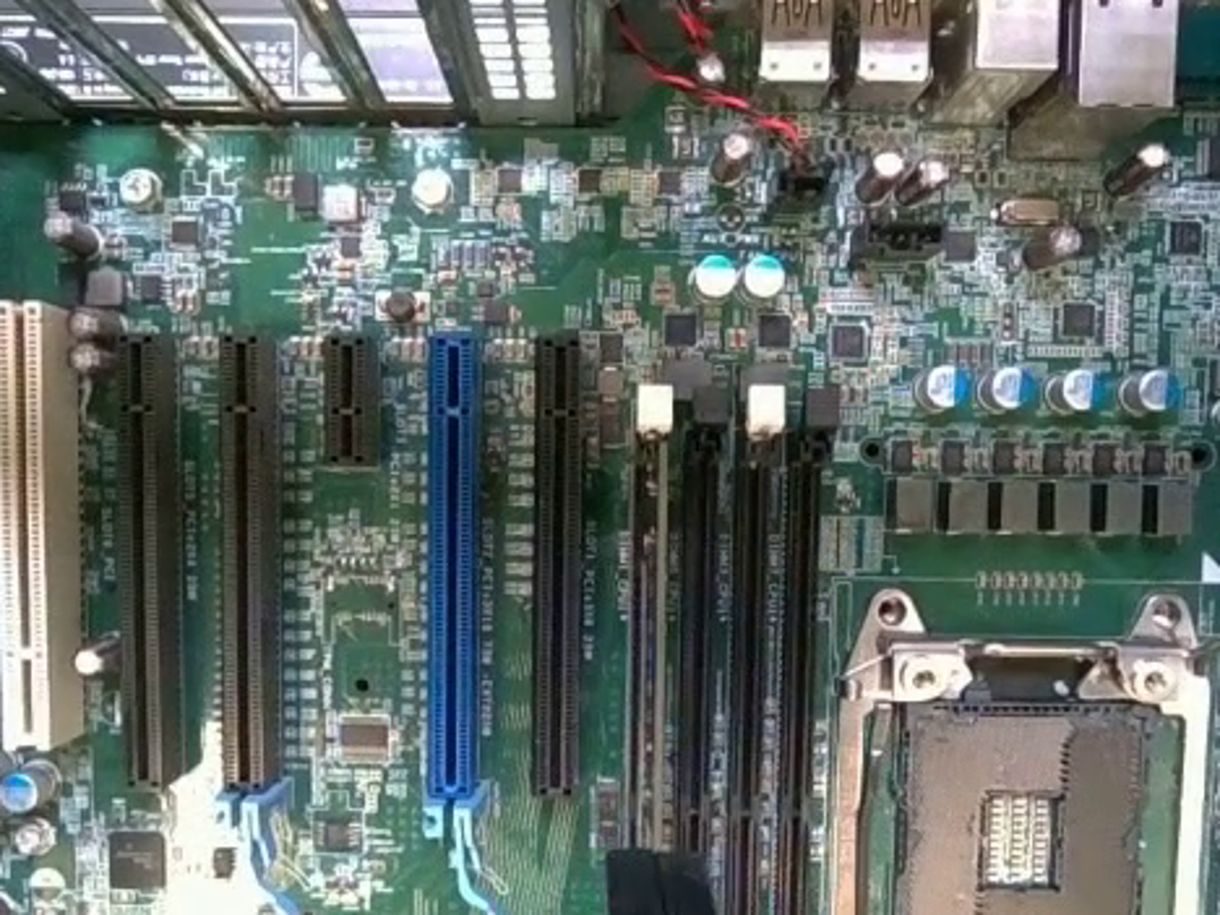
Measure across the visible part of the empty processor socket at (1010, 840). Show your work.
Physical span ≈ 4.7 cm
Edges: (911, 839), (1138, 843)
Span in the image = √((1138 − 911)² + (843 − 839)²) = 227 px
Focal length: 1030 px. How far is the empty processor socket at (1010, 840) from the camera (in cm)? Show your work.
Distance from the camera = focal length × physical span ÷ span in the image = 1030 × 4.7 ÷ 227 = 21.3 cm
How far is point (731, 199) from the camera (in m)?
0.203
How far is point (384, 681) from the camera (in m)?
0.211
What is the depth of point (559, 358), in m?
0.199
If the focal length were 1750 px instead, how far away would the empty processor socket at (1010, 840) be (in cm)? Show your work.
Distance from the camera = focal length × physical span ÷ span in the image = 1750 × 4.7 ÷ 227 = 36.2 cm
